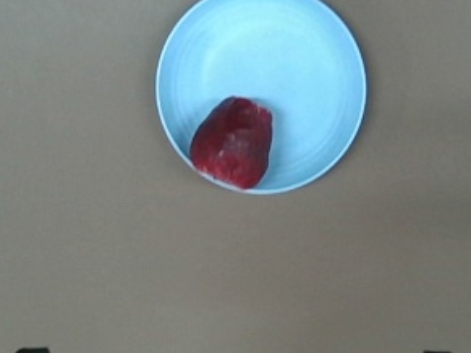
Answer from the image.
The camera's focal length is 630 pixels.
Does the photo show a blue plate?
yes
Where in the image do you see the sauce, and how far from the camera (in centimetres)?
sauce not visible
